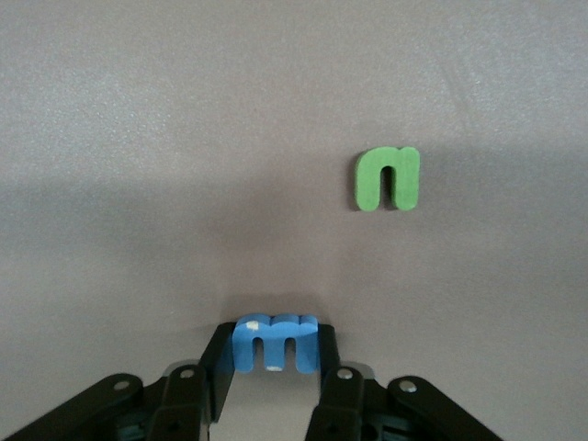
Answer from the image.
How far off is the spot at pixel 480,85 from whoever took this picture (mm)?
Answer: Maybe 133 mm.
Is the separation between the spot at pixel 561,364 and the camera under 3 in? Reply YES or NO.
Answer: NO
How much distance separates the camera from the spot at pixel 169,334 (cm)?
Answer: The spot at pixel 169,334 sits about 15.7 cm away.
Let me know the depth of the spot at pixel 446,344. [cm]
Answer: It's about 15.5 cm away.
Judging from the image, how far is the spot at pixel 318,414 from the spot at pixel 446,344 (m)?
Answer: 0.088 m or so.
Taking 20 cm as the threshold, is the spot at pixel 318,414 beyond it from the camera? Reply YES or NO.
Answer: NO
